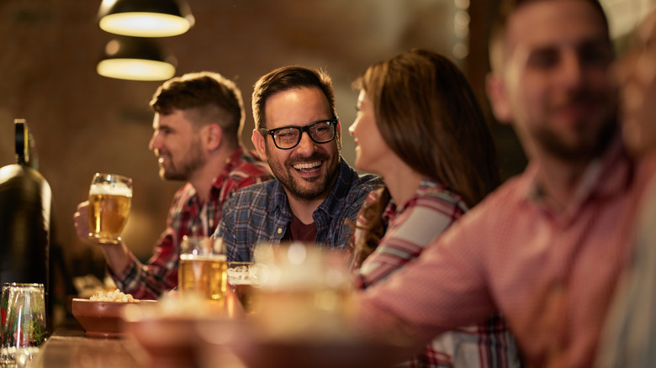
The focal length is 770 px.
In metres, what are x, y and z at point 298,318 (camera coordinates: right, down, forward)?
(-0.04, 0.16, 0.93)

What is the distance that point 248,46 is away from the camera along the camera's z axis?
6129 millimetres

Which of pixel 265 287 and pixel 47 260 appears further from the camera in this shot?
pixel 47 260

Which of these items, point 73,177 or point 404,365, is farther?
point 73,177

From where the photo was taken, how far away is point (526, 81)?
106 centimetres

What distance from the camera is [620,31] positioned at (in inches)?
137

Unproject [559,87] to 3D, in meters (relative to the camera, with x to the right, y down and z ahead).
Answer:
(0.31, -0.13, 1.02)

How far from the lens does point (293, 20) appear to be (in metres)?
6.24

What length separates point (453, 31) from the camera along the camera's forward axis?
6.36m

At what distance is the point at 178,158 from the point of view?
12.5 ft

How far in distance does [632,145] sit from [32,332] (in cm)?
153

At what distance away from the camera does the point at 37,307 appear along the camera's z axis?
194 centimetres

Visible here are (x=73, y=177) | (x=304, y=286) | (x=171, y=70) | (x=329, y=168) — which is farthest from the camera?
(x=73, y=177)

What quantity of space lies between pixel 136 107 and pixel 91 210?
3.73m

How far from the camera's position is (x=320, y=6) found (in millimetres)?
6309

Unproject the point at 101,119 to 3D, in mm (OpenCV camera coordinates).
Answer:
(-1786, -507, 6039)

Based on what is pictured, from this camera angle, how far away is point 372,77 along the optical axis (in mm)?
1771

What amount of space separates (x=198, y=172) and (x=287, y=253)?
2.87 metres

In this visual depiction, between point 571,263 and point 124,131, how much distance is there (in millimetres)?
5389

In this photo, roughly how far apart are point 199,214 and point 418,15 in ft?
11.2

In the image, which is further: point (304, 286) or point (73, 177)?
point (73, 177)

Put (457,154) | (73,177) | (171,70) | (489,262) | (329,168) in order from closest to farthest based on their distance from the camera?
(489,262)
(457,154)
(329,168)
(171,70)
(73,177)

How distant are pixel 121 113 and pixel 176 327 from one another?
209 inches
